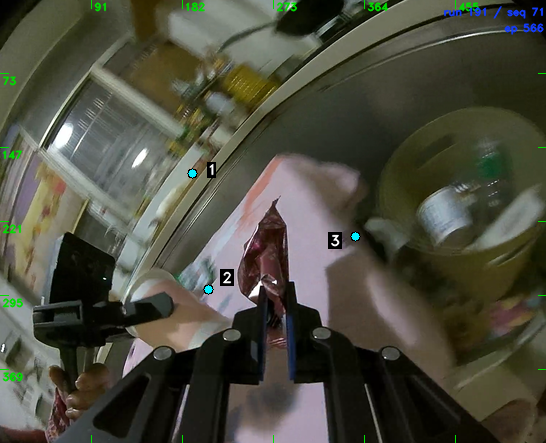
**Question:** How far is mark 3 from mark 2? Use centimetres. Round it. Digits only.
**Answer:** 30

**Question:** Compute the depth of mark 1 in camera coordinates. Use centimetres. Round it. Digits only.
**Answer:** 121

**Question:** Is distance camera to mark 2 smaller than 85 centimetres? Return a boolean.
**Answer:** True

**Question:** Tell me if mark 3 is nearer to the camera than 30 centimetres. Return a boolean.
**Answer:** True

